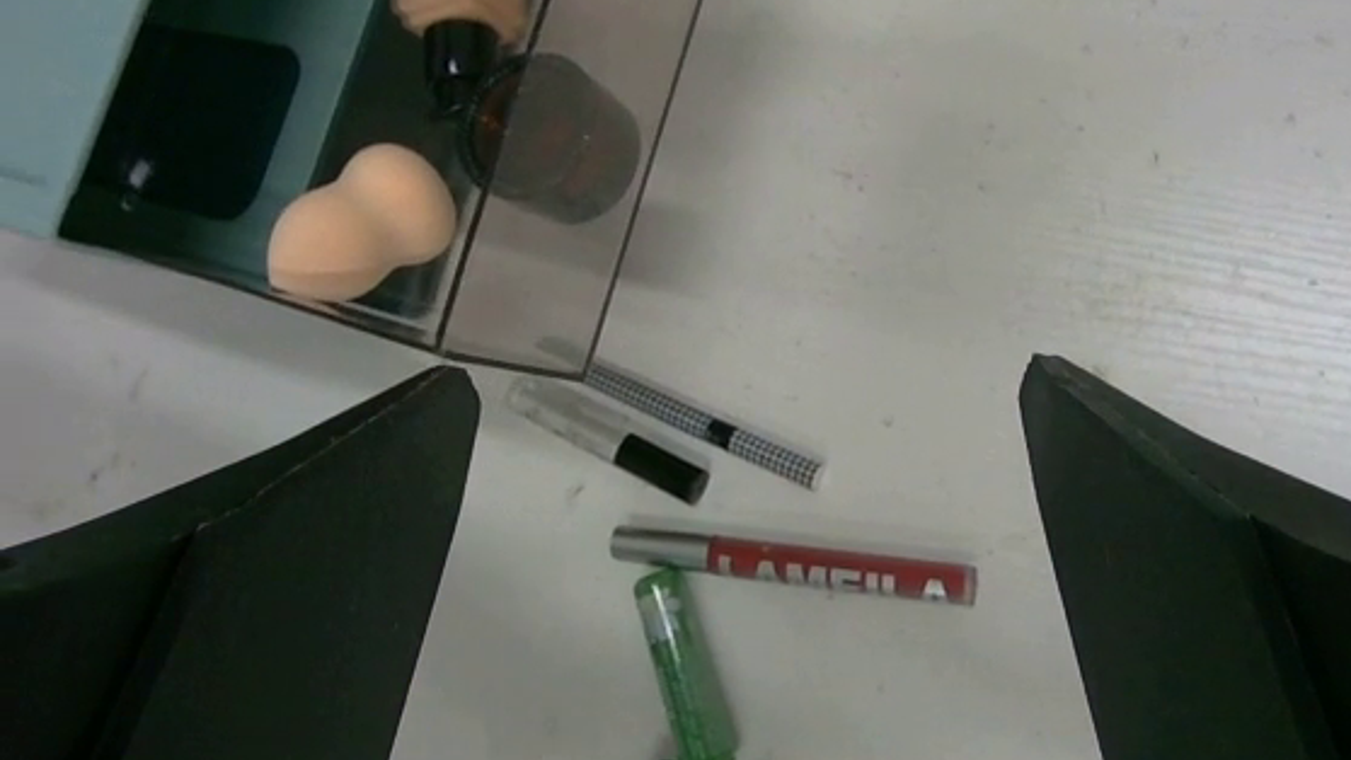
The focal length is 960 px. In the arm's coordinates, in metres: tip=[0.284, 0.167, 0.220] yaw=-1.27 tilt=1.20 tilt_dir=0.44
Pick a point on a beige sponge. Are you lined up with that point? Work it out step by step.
Beige sponge: pixel (364, 223)
Where the gripper would land, going straight down: (965, 474)
Error right in the image: about -0.150 m
Error up in the image: about 0.070 m
Image right, in the arm's axes = (cos(yaw), sin(yaw)) = (cos(-1.27), sin(-1.27)) = (0.296, -0.955)
Image up, in the arm's axes = (-sin(yaw), cos(yaw)) = (0.955, 0.296)
Move = error right * image right + error up * image up = -0.150 * (0.296, -0.955) + 0.070 * (0.955, 0.296) = (0.022, 0.164) m
Target = tip + move = (0.284, 0.167) + (0.022, 0.164) = (0.306, 0.331) m
Length of the move = sqrt(0.022^2 + 0.164^2) = 0.165 m
Lined up (within 0.02 m)? 0.165 >= 0.02, so no
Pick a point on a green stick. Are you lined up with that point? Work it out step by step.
Green stick: pixel (683, 671)
Where the gripper would land, going straight down: (965, 474)
Error right in the image: about -0.099 m
Error up in the image: about -0.063 m
Image right, in the arm's axes = (cos(yaw), sin(yaw)) = (cos(-1.27), sin(-1.27)) = (0.296, -0.955)
Image up, in the arm's axes = (-sin(yaw), cos(yaw)) = (0.955, 0.296)
Move = error right * image right + error up * image up = -0.099 * (0.296, -0.955) + (-0.063) * (0.955, 0.296) = (-0.089, 0.076) m
Target = tip + move = (0.284, 0.167) + (-0.089, 0.076) = (0.195, 0.243) m
Length of the move = sqrt((-0.089)^2 + 0.076^2) = 0.117 m
Lined up (within 0.02 m)? 0.117 >= 0.02, so no
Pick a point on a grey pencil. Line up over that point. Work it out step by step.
Grey pencil: pixel (703, 427)
Where the gripper would land, going straight down: (965, 474)
Error right in the image: about -0.094 m
Error up in the image: about 0.021 m
Image right, in the arm's axes = (cos(yaw), sin(yaw)) = (cos(-1.27), sin(-1.27)) = (0.296, -0.955)
Image up, in the arm's axes = (-sin(yaw), cos(yaw)) = (0.955, 0.296)
Move = error right * image right + error up * image up = -0.094 * (0.296, -0.955) + 0.021 * (0.955, 0.296) = (-0.008, 0.096) m
Target = tip + move = (0.284, 0.167) + (-0.008, 0.096) = (0.276, 0.263) m
Length of the move = sqrt((-0.008)^2 + 0.096^2) = 0.096 m
Already lined up (within 0.02 m)? 0.096 >= 0.02, so no
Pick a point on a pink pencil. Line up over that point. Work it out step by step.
Pink pencil: pixel (800, 567)
Where the gripper would land, going straight down: (965, 474)
Error right in the image: about -0.056 m
Error up in the image: about -0.029 m
Image right, in the arm's axes = (cos(yaw), sin(yaw)) = (cos(-1.27), sin(-1.27)) = (0.296, -0.955)
Image up, in the arm's axes = (-sin(yaw), cos(yaw)) = (0.955, 0.296)
Move = error right * image right + error up * image up = -0.056 * (0.296, -0.955) + (-0.029) * (0.955, 0.296) = (-0.044, 0.045) m
Target = tip + move = (0.284, 0.167) + (-0.044, 0.045) = (0.240, 0.212) m
Length of the move = sqrt((-0.044)^2 + 0.045^2) = 0.063 m
Already lined up (within 0.02 m)? 0.063 >= 0.02, so no
